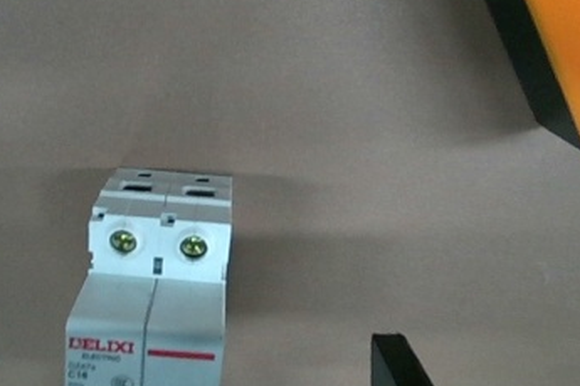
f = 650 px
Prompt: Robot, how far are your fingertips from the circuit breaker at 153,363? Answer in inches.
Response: 0.8 in

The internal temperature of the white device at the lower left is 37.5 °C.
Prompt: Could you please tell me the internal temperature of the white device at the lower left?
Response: 37.5 °C

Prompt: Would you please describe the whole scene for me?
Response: A white two-pole circuit breaker with red DELIXI lettering is at the lower left, partly cut off by the bottom edge of the photo. An orange and black object enters from the upper right corner, and a dark, pointed piece that may be part of the gripper rises from the bottom edge. The rest of the view is a plain greyish-brown surface.

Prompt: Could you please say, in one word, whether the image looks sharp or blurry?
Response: Blurry

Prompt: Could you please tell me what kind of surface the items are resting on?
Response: A plain, flat, greyish-brown surface

